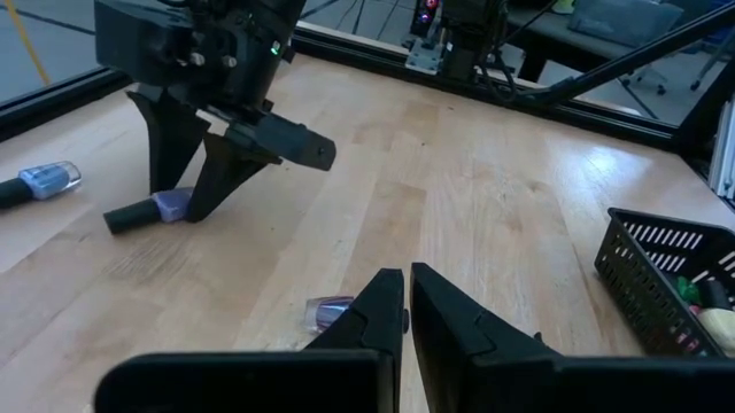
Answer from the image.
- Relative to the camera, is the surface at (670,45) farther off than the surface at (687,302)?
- yes
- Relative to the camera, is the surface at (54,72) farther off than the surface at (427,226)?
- yes
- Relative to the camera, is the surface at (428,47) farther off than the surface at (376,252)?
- yes
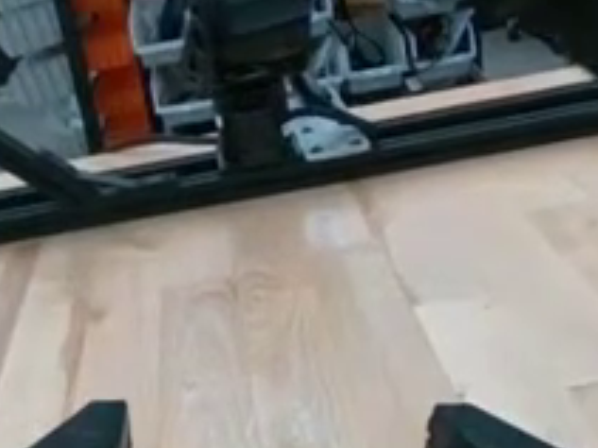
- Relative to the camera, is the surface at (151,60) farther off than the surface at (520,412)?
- yes
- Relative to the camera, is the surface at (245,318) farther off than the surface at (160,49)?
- no
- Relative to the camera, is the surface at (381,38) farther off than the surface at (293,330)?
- yes
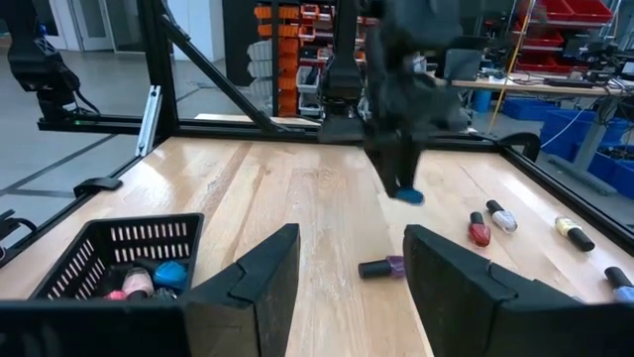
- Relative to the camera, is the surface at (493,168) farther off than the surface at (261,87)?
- no
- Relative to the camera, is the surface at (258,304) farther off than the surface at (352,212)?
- no
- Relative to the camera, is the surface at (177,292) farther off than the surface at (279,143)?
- no
